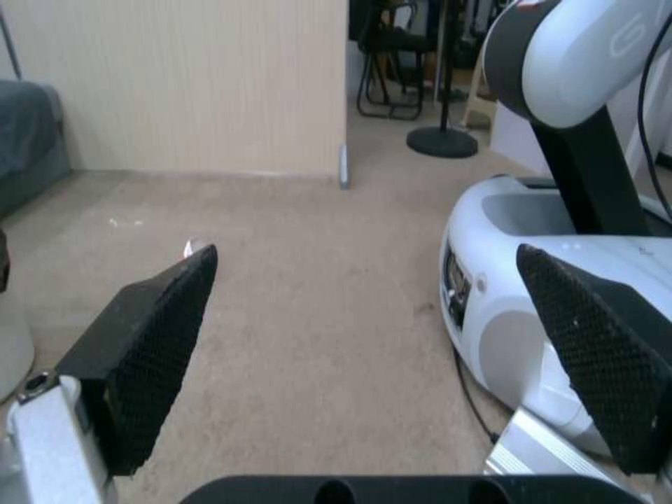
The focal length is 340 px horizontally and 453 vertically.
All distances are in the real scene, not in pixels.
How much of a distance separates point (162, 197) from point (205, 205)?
212 mm

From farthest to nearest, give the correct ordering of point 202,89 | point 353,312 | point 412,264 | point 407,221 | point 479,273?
point 202,89 > point 407,221 > point 412,264 > point 353,312 > point 479,273

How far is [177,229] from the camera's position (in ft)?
3.84

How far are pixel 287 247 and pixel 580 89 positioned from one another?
0.79 m

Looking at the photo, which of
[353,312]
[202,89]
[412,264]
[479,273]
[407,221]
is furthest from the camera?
[202,89]

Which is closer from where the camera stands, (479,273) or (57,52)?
(479,273)

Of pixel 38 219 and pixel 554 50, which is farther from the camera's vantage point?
pixel 38 219

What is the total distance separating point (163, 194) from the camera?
1387 millimetres

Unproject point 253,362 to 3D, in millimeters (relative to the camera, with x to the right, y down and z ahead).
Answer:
(-178, 173, 719)

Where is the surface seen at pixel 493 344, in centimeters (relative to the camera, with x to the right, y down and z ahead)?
(26.5, 11.7, 58.0)

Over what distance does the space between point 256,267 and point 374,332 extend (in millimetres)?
396

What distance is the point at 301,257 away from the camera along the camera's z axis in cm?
103.5

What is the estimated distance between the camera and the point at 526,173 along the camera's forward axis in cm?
160.5

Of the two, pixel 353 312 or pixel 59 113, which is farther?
pixel 59 113

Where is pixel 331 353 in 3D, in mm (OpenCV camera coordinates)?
(-14, 165, 744)

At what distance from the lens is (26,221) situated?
119.1 centimetres

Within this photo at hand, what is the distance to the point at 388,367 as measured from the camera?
0.71 m

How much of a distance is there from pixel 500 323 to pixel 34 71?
75.53 inches

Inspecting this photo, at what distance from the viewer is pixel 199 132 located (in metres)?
1.54

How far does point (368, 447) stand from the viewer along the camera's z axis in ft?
1.90

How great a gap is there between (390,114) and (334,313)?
1994mm

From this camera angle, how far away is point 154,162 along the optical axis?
5.256 feet

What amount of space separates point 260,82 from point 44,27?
0.88m
